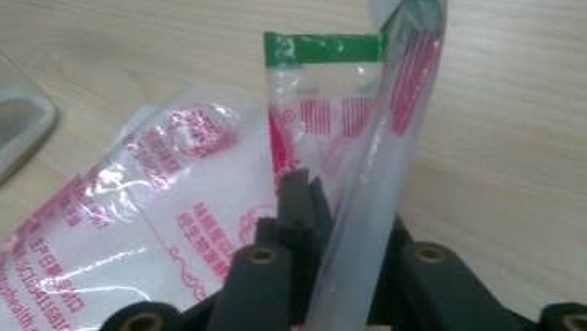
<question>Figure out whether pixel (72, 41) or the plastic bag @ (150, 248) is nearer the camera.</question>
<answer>The plastic bag @ (150, 248)</answer>
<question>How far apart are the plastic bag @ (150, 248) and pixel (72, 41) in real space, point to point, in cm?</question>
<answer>About 20.1cm</answer>
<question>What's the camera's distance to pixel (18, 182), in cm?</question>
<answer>About 17.6cm</answer>
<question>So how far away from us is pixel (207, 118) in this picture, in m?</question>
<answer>About 0.165m</answer>
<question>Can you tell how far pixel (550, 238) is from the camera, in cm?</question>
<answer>About 11.6cm</answer>
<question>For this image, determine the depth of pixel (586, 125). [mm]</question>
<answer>About 135mm</answer>
